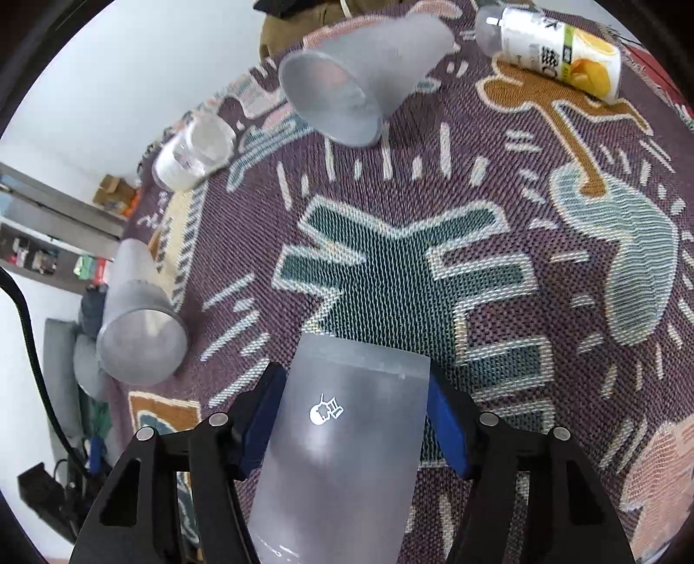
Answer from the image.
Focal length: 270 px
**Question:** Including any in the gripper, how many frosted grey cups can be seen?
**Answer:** Three

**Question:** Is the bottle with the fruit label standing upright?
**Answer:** No, it isn't.

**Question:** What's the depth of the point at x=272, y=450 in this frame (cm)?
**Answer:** The point at x=272, y=450 has a depth from the camera of 8.8 cm.

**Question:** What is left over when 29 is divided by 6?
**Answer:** The remainder is 5, because 6 times 4 is 24.

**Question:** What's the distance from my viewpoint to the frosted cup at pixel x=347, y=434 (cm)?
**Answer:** The frosted cup at pixel x=347, y=434 lies at roughly 9.0 cm from the camera.

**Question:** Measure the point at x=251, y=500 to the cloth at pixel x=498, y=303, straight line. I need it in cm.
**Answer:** distance from the point at x=251, y=500 to the cloth at pixel x=498, y=303 is roughly 21.1 cm

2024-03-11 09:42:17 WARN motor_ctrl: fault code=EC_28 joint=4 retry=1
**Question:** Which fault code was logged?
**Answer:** EC_28

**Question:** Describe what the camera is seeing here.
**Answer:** A black gripper is holding a frosted plastic cup over a purplish woven cloth with green, orange and pale blue patterns. More cups, a small white container and a bottle with an orange fruit label are around the far side of the cloth. White walls and some cluttered household items show in the background.

